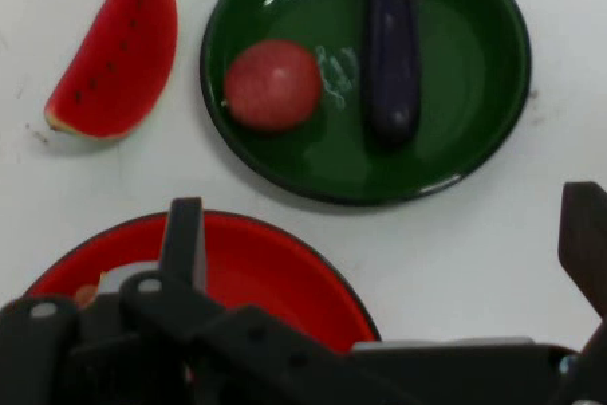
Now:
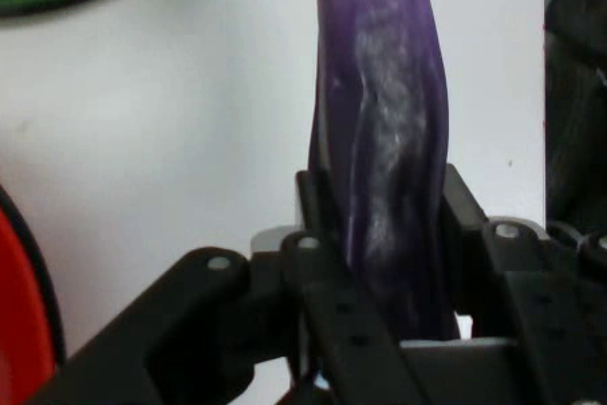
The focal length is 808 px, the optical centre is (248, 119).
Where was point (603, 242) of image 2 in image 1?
out of view
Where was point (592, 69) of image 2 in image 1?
out of view
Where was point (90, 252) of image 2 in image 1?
hidden
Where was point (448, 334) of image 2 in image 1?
out of view
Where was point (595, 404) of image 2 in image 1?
on the gripper
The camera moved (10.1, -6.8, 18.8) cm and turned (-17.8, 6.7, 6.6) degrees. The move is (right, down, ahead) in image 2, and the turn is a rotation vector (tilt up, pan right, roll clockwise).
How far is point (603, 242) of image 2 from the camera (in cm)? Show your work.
In image 1: out of view, so can't triangulate
Depth ≈ 15.1 cm
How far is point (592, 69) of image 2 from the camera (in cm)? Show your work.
In image 1: out of view, so can't triangulate
Depth ≈ 73.6 cm
